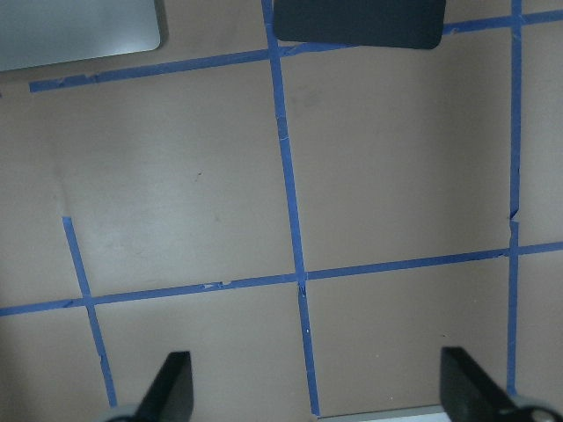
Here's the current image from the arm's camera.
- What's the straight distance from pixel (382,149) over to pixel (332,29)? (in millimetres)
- 129 mm
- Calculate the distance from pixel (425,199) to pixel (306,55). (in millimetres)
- 195 mm
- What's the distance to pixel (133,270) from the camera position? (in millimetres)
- 461 mm
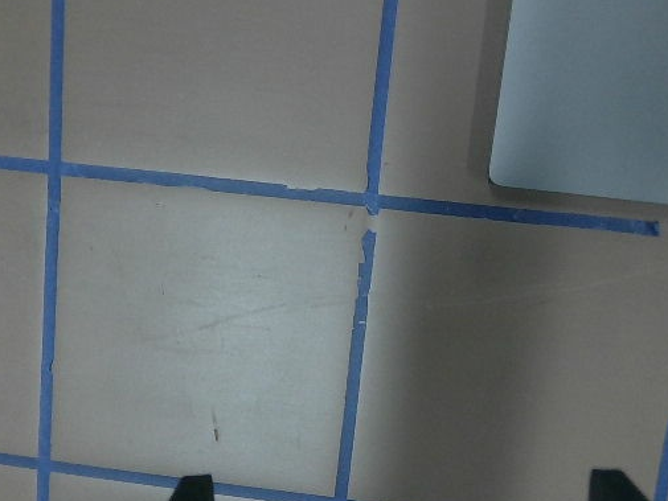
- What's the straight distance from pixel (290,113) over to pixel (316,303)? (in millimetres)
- 142 mm
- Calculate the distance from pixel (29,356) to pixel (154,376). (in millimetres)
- 101 mm
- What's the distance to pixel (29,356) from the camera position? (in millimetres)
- 490 mm
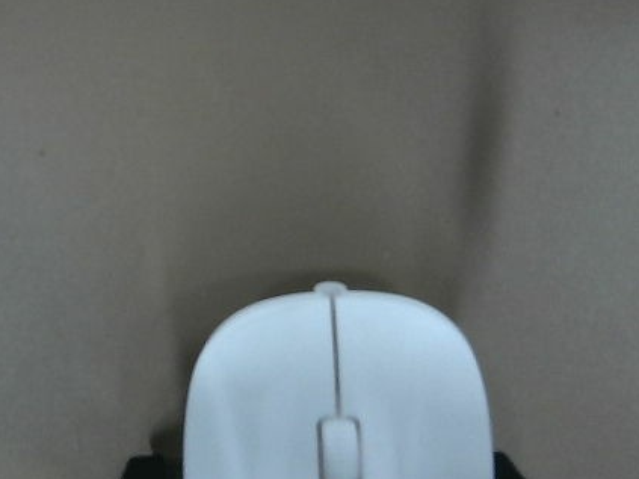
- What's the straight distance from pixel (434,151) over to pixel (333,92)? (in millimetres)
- 22 mm
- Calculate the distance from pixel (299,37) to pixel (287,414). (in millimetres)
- 68 mm
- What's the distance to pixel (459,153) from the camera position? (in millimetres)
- 133 mm
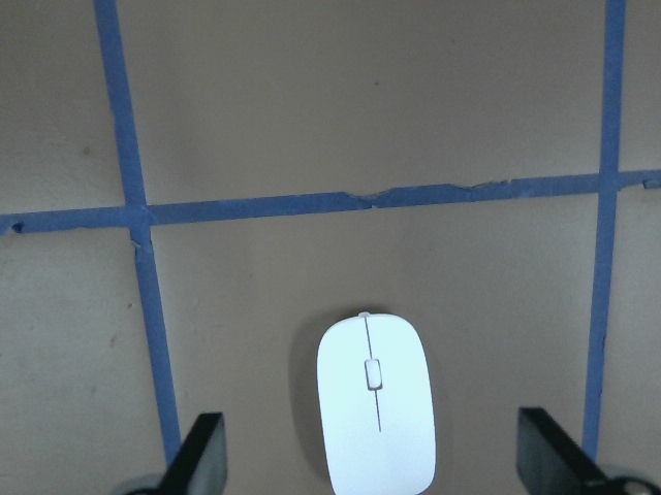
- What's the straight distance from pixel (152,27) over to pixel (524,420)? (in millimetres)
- 219 mm
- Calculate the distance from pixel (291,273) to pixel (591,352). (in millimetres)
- 174 mm
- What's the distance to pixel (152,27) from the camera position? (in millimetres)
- 218 mm
